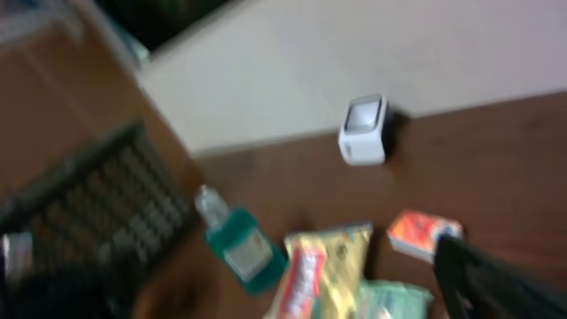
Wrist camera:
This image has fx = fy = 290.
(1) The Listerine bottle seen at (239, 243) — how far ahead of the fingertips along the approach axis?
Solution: approximately 23.2cm
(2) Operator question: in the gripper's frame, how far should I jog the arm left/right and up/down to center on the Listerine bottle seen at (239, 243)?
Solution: 5.7cm left and 19.3cm down
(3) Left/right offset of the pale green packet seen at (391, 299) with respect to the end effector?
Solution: 11.3cm right
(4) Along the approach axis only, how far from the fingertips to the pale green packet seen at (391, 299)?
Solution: approximately 13.6cm
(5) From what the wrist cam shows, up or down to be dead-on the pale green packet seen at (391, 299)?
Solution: down
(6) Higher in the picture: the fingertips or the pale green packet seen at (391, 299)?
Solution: the fingertips
